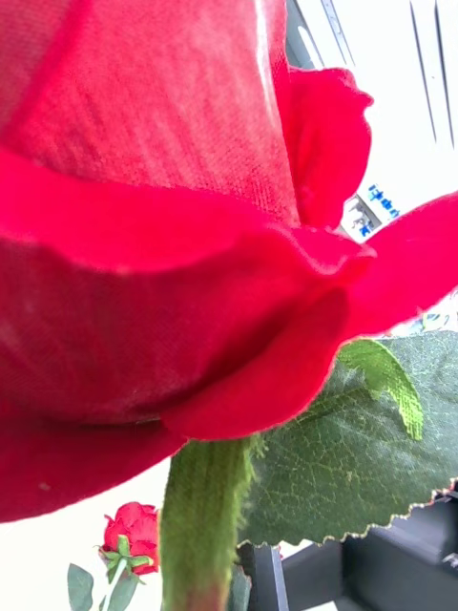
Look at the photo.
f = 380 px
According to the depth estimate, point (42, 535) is 426 millimeters from the camera.
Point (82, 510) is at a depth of 478 millimeters.
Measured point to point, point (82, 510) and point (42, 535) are 59 millimeters apart.
